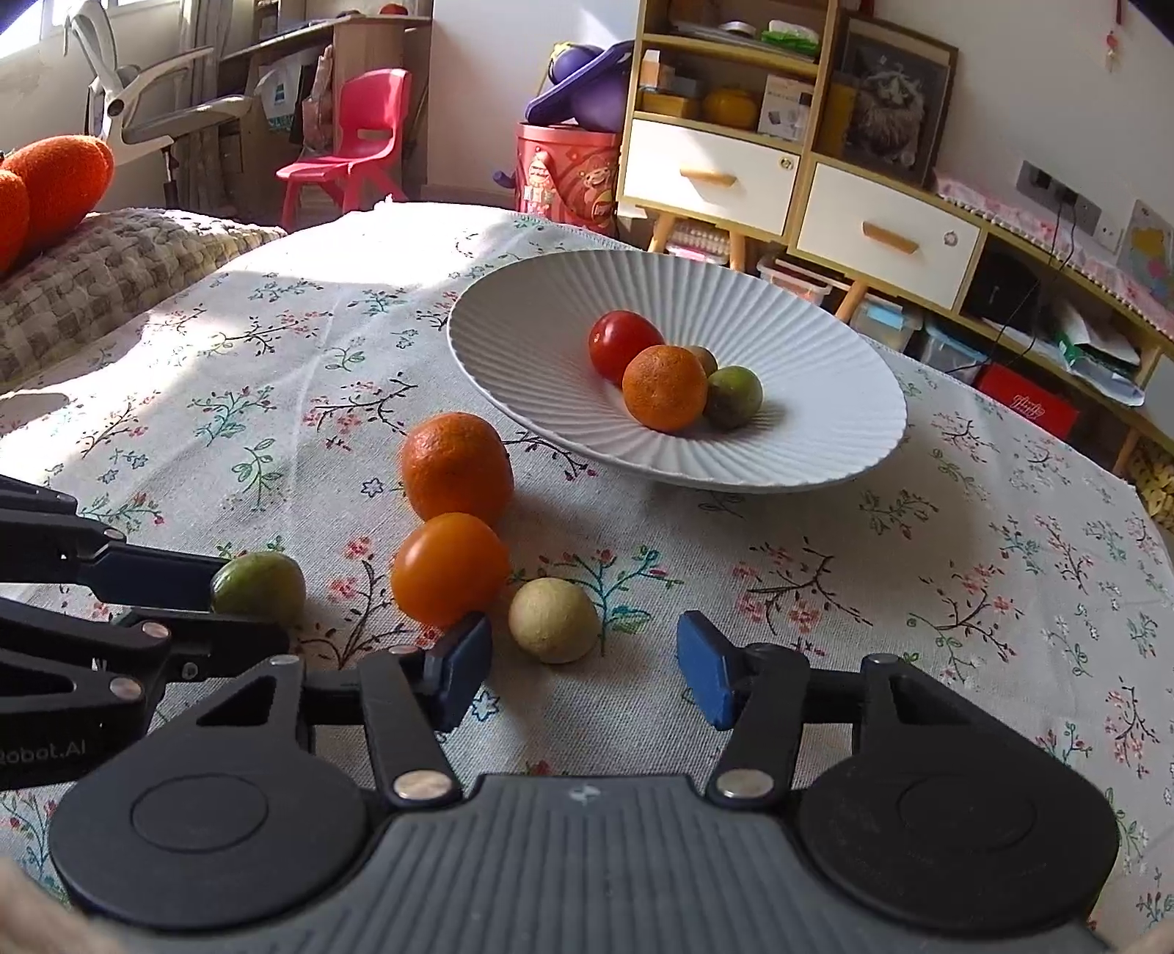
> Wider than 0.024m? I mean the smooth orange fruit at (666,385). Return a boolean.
True
